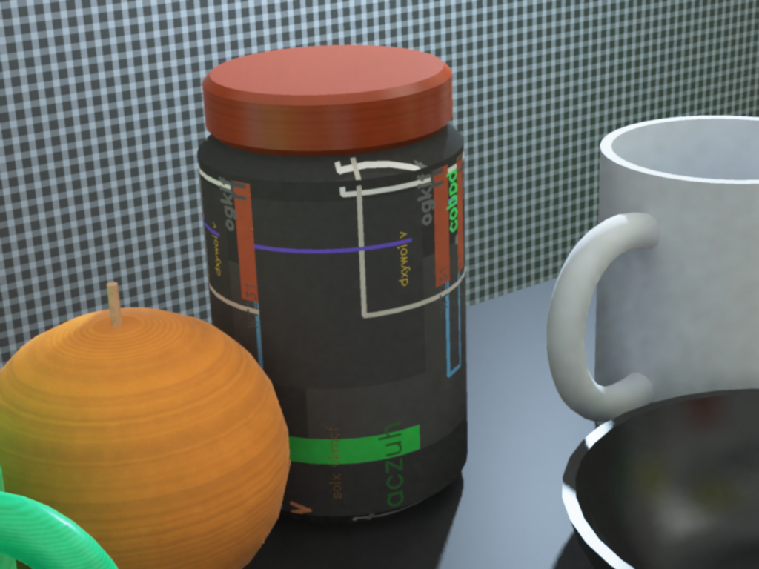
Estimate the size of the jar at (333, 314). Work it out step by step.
True size ≈ 12.9 cm
Endpoints: (328, 45), (338, 523)
Size in pixels = √((338 - 328)² + (523 - 45)²) = 478 px
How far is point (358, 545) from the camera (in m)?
0.350
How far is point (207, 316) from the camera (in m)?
0.797
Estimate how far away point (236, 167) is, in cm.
32.9
